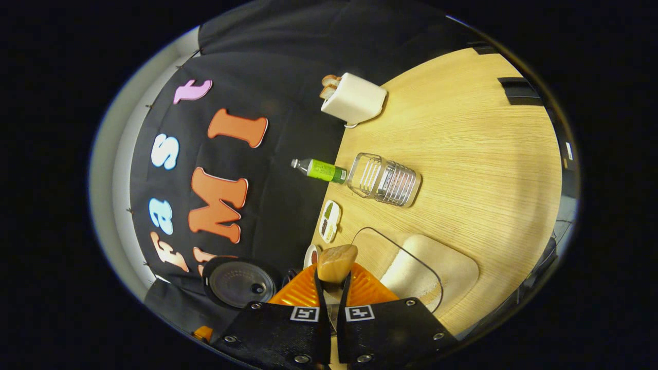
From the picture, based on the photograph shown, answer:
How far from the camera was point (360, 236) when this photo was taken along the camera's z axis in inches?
17.33

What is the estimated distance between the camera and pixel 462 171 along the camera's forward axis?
0.191 meters

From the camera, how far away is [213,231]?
66.9cm

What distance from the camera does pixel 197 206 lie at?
626 millimetres

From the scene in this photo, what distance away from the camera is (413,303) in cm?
6.2

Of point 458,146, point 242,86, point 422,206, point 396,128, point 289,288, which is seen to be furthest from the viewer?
point 242,86

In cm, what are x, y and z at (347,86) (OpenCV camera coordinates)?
(4.8, -32.4, 37.4)

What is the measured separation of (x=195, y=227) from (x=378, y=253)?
0.873 meters

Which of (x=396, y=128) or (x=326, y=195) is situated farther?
(x=326, y=195)

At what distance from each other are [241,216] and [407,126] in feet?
2.615

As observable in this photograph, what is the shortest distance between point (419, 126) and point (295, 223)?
2.402 ft

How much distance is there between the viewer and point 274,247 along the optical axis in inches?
31.54

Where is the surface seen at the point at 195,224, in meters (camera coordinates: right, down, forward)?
(-0.703, 0.212, 0.629)

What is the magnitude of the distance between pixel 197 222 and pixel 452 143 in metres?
1.033

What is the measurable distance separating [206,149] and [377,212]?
795 mm

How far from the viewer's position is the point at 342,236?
1.772ft

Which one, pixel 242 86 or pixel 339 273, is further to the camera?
pixel 242 86

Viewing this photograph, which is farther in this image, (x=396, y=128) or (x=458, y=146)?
(x=396, y=128)

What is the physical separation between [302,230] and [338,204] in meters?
0.314

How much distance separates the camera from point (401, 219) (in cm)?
31.1

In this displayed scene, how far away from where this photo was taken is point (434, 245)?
20.2cm

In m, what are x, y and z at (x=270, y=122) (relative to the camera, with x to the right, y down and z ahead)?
(-0.282, -0.357, 0.691)

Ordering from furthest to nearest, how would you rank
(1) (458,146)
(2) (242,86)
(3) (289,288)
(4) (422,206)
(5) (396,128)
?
(2) (242,86) → (5) (396,128) → (4) (422,206) → (1) (458,146) → (3) (289,288)
